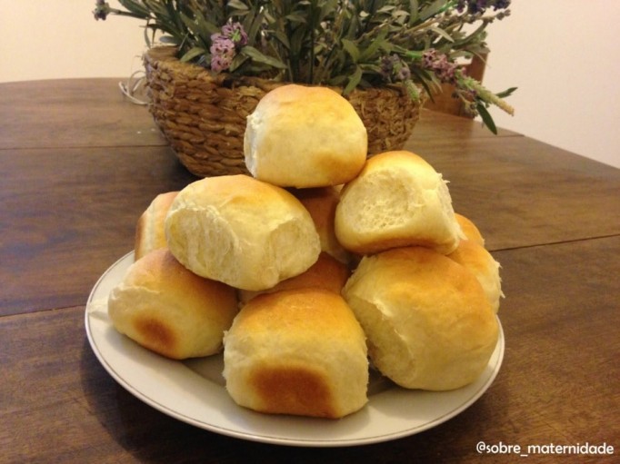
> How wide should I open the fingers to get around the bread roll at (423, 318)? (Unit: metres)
~0.077 metres
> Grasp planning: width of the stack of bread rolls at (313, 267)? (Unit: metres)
~0.220 metres
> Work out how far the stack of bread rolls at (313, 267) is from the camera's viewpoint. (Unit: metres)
~0.553 metres
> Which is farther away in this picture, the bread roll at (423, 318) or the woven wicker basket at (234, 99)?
the woven wicker basket
